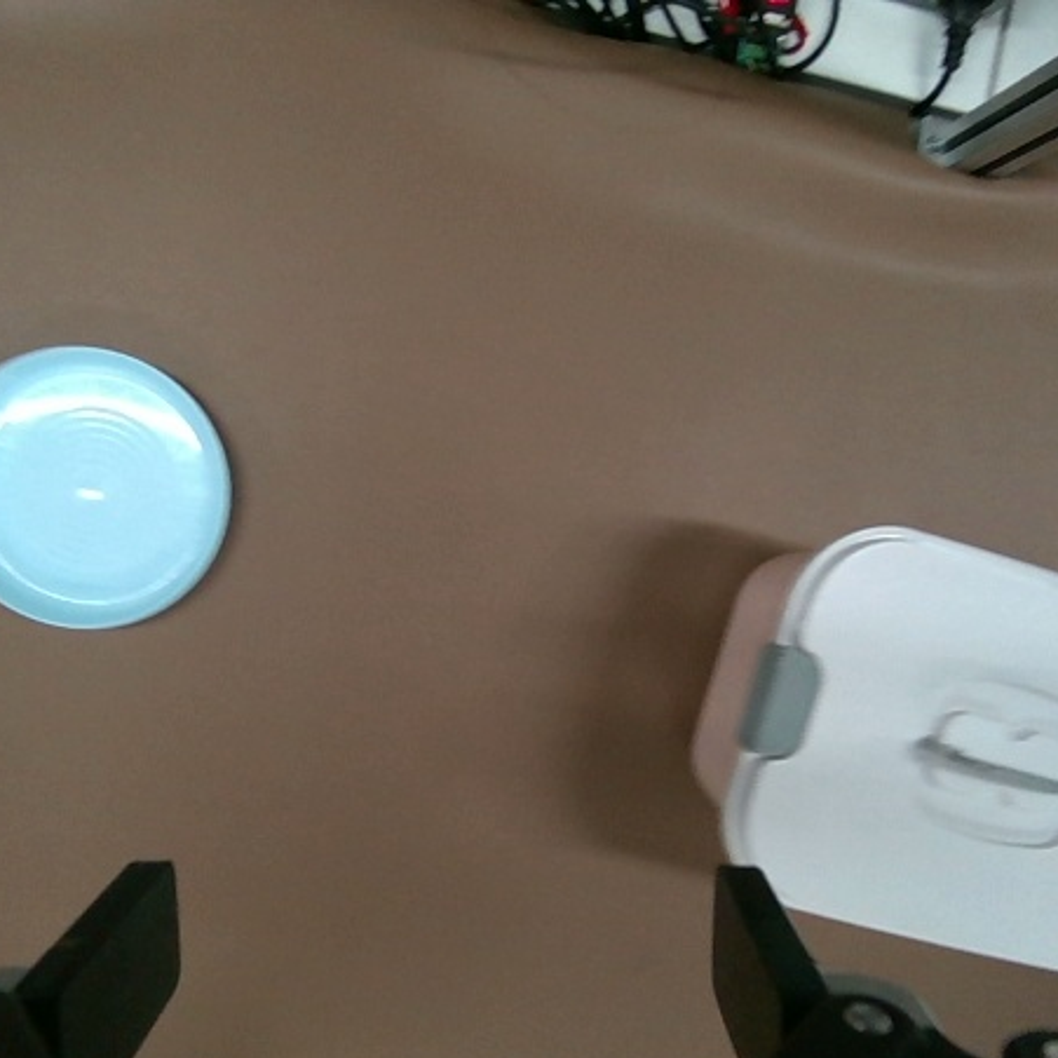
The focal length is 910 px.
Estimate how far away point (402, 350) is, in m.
0.64
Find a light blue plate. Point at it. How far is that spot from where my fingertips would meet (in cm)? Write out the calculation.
Where the fingertips would meet: pixel (445, 916), depth ≈ 16.4 cm
Light blue plate: pixel (80, 470), depth ≈ 60.7 cm
Ahead = object depth - fingertip depth = 60.7 - 16.4 = 44.3 cm
Right of the fingertips ≈ -27.2 cm
Down from the fingertips ≈ -13.1 cm
Total distance = √(ahead² + right² + down²) = √(44.3² + (-27.2)² + (-13.1)²) = 53.6 cm
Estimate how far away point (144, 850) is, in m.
0.64
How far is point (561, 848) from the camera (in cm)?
68.1
